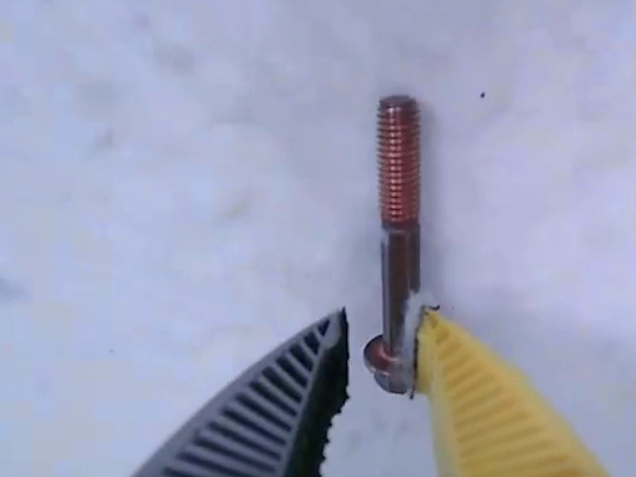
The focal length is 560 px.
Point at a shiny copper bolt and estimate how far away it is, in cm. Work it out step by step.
Pixel: (387, 359)
Opposite edges: (388, 390), (404, 96)
Span in the image = sqrt((404 - 388)^2 + (390 - 96)^2) = 294 px
True span ≈ 7.3 cm
Depth = focal length * true span / span in the image = 560 * 7.3 / 294 = 13.9 cm
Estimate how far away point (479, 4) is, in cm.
11.6
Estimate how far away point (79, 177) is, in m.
0.15
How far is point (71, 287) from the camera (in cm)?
16.6
